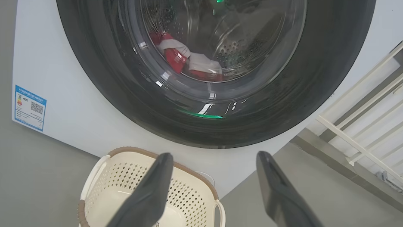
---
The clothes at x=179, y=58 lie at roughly forty-nine centimetres from the camera.
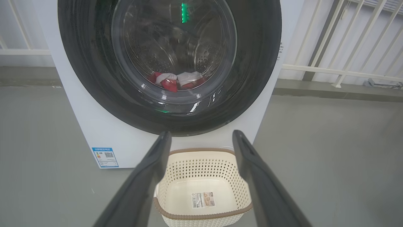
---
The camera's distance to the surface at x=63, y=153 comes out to sixty-seven centimetres.
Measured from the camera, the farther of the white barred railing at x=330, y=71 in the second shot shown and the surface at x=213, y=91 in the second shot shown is the white barred railing at x=330, y=71 in the second shot shown.
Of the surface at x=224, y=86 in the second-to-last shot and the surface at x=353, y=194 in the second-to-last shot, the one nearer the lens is the surface at x=224, y=86 in the second-to-last shot.
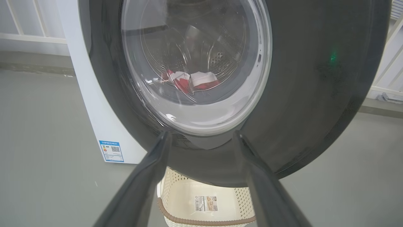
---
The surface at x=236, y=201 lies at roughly fifty-four centimetres from the camera.
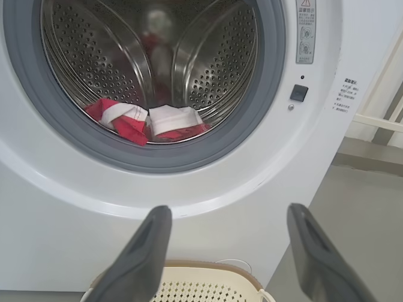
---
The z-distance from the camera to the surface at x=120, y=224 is forty-nine centimetres.
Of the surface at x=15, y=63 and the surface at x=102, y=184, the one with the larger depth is the surface at x=102, y=184.
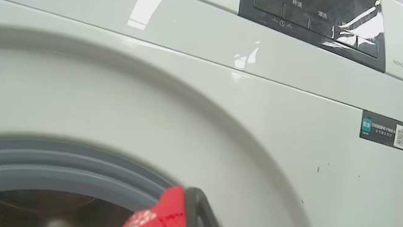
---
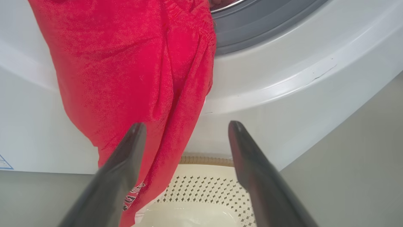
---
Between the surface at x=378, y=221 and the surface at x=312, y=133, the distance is thirty-nine centimetres.
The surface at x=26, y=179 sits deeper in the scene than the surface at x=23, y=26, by twenty-two centimetres.
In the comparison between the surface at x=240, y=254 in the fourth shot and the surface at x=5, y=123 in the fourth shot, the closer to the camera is the surface at x=5, y=123 in the fourth shot.
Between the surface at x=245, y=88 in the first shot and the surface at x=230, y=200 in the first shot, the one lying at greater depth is the surface at x=230, y=200 in the first shot.
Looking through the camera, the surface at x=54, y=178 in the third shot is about fifty-four centimetres away.
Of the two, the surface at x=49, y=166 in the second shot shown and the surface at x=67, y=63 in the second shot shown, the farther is the surface at x=49, y=166 in the second shot shown.
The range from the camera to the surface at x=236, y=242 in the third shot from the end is fifty-four centimetres.
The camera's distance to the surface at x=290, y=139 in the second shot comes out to eighty-five centimetres.
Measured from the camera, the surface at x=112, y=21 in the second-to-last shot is seventeen centimetres away.
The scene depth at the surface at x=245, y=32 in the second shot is thirty-five centimetres.
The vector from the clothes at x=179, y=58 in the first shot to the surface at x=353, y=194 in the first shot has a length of one hundred forty-nine centimetres.
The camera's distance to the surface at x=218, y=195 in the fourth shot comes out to forty-nine centimetres.
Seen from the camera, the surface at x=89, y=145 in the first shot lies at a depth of fifty-six centimetres.
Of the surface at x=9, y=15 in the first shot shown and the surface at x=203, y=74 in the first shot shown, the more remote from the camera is the surface at x=9, y=15 in the first shot shown.
